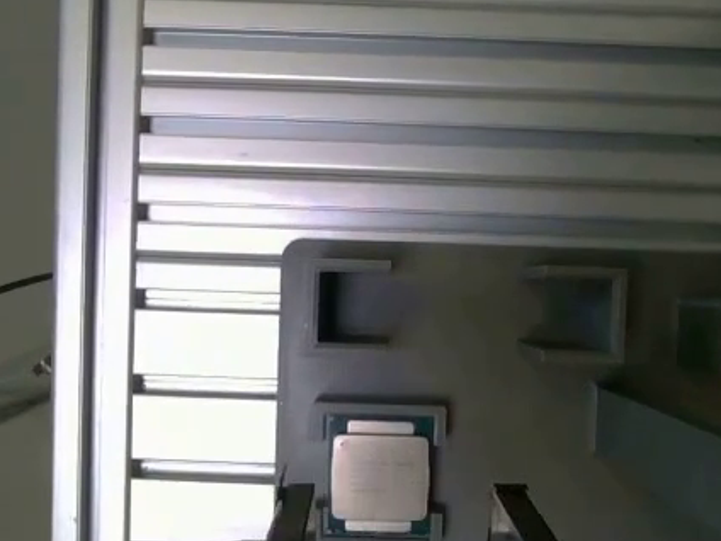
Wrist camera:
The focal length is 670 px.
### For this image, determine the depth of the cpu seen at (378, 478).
~286 mm.

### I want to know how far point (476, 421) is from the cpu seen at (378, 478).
~52 mm.

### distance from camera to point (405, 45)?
~310 mm.

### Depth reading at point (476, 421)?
~301 mm.

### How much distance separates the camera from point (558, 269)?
~266 mm.

